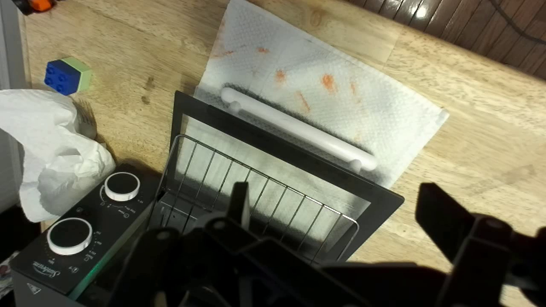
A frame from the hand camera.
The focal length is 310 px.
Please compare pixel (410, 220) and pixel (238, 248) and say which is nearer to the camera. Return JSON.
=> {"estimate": "pixel (238, 248)"}
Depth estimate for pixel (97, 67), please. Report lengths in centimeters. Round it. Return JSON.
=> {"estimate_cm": 44}
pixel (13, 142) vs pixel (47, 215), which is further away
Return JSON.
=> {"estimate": "pixel (13, 142)"}
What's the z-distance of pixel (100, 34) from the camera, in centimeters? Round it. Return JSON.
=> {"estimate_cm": 41}
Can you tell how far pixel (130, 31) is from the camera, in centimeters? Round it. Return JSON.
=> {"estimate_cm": 40}
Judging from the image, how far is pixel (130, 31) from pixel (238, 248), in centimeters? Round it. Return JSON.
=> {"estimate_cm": 39}
